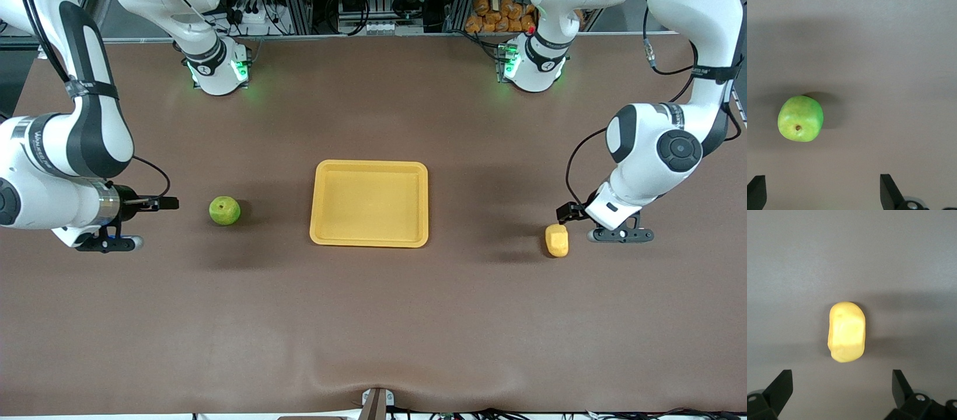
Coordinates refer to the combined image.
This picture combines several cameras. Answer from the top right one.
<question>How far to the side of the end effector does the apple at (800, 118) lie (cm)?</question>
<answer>left by 4.4 centimetres</answer>
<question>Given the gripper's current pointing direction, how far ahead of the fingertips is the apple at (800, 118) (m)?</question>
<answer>0.153 metres</answer>
